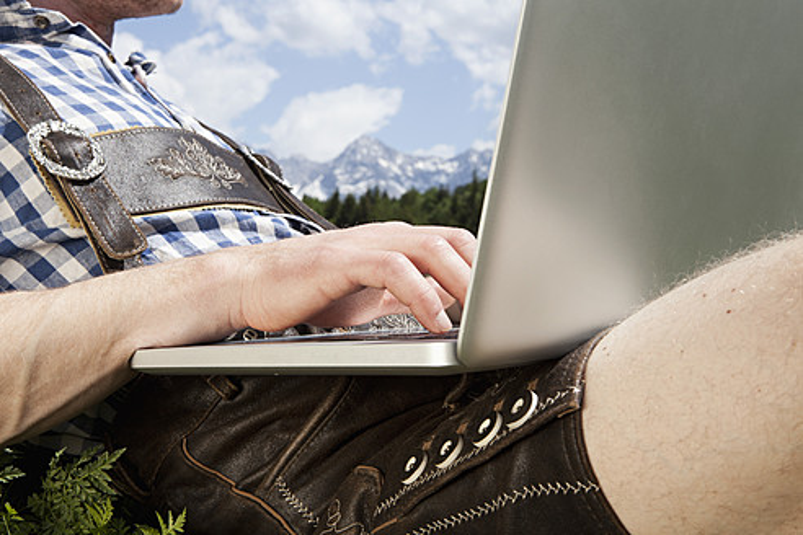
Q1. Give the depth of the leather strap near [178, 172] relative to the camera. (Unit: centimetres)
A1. In camera coordinates, the leather strap near [178, 172] has a depth of 96.1 centimetres.

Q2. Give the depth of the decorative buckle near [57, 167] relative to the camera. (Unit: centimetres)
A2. In camera coordinates, the decorative buckle near [57, 167] has a depth of 88.0 centimetres.

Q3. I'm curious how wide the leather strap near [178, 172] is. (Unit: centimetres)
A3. A grasp on the leather strap near [178, 172] requires a jaw opening of about 6.1 centimetres.

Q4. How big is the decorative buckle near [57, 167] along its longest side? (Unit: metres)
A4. At full length, the decorative buckle near [57, 167] measures close to 0.060 metres.

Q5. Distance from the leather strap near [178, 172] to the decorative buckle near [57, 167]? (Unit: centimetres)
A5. The leather strap near [178, 172] lies at a distance from the decorative buckle near [57, 167] of about 10.7 centimetres.

